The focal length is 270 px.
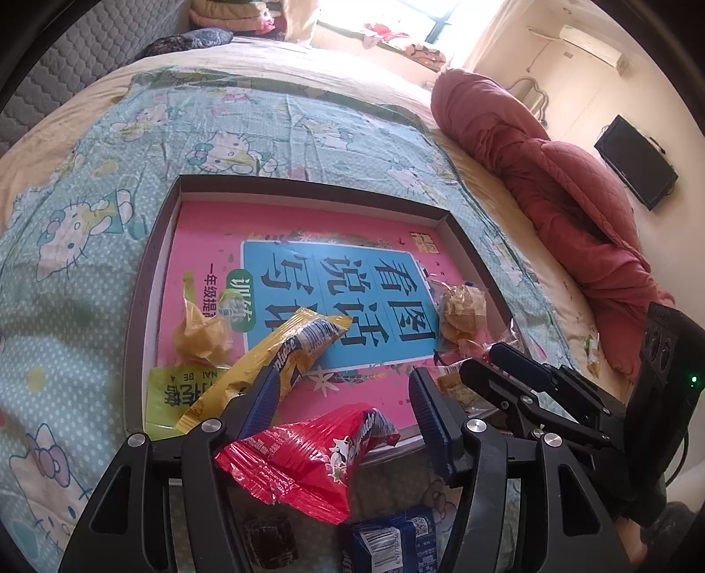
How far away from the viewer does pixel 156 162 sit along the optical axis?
21.9 cm

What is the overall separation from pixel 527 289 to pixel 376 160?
31.4 centimetres

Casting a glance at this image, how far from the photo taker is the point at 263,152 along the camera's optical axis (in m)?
0.290

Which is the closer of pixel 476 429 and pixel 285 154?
pixel 476 429

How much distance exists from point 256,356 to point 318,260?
114 millimetres

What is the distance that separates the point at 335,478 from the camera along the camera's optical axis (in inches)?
2.52

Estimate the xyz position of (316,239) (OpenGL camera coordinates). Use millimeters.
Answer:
(-27, 56, -237)

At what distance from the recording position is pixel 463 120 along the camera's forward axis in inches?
23.13

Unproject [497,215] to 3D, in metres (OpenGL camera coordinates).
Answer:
(0.309, 0.179, -0.478)

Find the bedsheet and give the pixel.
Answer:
(79, 208)

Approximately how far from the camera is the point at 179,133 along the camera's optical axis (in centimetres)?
25.5

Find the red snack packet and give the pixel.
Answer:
(303, 453)

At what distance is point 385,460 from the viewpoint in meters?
0.122

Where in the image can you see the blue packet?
(392,544)

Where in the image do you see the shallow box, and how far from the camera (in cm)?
(149, 265), 13.9 cm

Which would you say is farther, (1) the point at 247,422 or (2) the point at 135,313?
(2) the point at 135,313

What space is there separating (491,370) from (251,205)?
23.4cm

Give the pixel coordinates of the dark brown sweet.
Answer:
[268, 536]

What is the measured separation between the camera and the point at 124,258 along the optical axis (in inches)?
6.10

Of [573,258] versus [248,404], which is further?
[573,258]

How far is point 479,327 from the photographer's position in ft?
0.706

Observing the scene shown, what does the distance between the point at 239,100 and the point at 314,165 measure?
234mm
